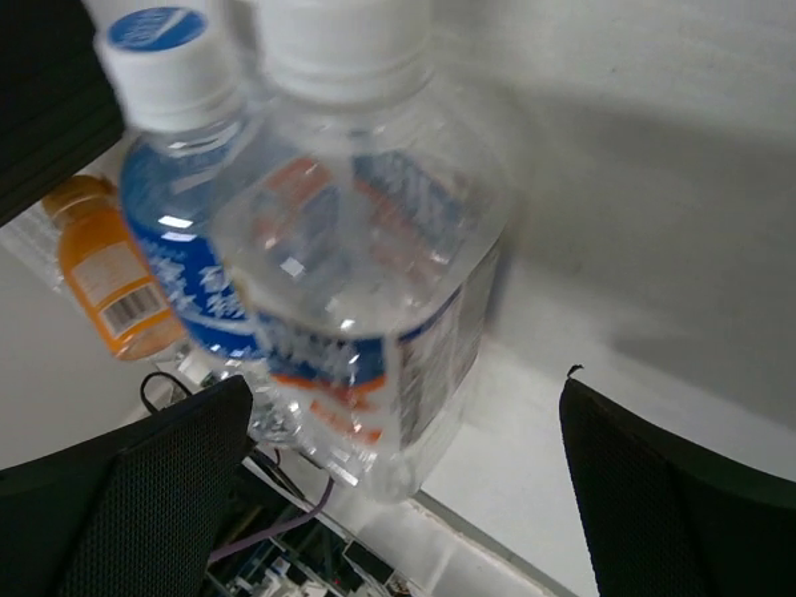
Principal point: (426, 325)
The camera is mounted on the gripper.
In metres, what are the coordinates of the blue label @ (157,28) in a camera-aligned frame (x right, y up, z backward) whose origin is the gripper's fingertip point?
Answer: (-0.062, 0.093, 0.018)
